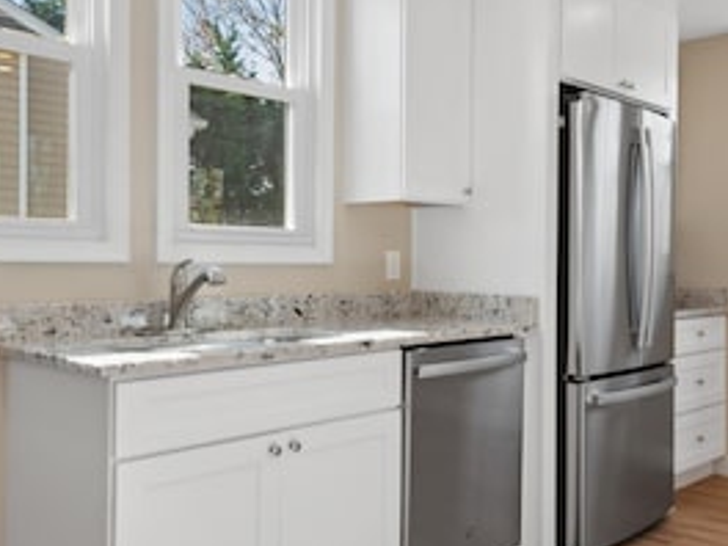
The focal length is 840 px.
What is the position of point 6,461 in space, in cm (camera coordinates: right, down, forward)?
(-98, 53, 250)

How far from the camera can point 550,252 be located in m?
3.15

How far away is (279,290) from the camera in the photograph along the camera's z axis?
3163 mm

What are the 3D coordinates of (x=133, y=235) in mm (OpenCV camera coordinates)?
(-716, -119, 2789)

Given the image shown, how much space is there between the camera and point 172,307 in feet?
8.91

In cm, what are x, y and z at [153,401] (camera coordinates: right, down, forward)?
(-50, 31, 211)

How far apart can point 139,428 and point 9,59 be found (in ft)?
3.97

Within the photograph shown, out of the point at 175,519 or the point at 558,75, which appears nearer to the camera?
the point at 175,519

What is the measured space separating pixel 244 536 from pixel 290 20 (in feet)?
6.38

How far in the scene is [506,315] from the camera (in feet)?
10.6

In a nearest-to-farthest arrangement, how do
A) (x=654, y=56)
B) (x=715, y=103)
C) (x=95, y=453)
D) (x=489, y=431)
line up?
(x=95, y=453), (x=489, y=431), (x=654, y=56), (x=715, y=103)

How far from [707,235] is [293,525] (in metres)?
3.12

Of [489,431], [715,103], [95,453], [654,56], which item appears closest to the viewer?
[95,453]

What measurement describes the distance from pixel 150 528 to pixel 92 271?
90 cm

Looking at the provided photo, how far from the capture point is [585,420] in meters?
3.17

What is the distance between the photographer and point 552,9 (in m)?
3.13

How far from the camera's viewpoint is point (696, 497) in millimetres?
4023

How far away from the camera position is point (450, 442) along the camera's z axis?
9.40 ft

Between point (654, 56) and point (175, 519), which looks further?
point (654, 56)

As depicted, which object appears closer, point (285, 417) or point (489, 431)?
point (285, 417)

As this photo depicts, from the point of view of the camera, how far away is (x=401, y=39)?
124 inches

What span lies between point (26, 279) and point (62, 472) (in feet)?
2.02

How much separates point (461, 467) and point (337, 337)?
2.15ft
